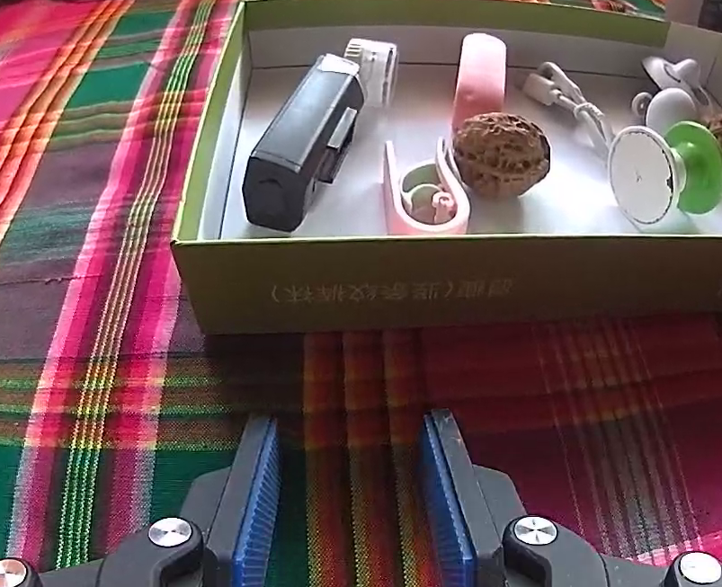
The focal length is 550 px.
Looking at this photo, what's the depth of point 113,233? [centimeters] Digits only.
17.0
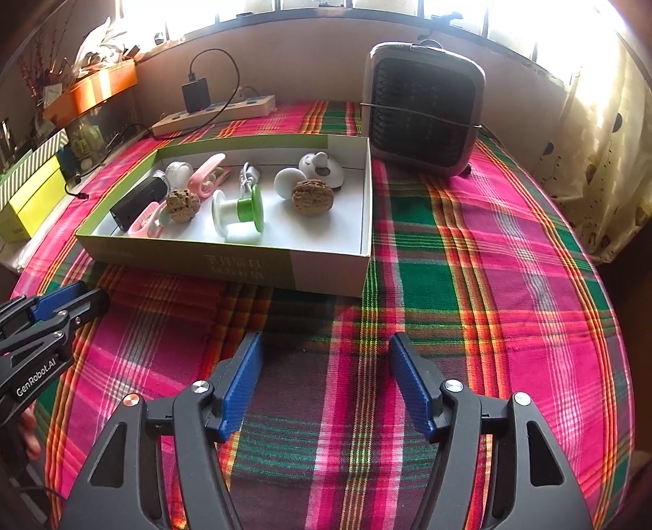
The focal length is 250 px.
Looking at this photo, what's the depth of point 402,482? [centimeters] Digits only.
7.9
